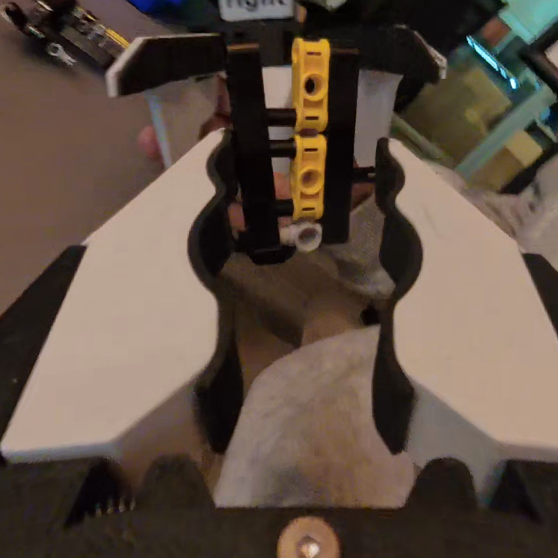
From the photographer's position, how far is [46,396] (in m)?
0.074

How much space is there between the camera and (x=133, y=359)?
0.078 m

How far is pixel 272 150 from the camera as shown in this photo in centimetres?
13.4

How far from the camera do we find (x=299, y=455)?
0.227m

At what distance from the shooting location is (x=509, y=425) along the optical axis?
67 mm

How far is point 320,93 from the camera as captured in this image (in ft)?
0.417

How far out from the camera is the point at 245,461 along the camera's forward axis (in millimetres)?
226

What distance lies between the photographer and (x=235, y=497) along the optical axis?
21.6cm
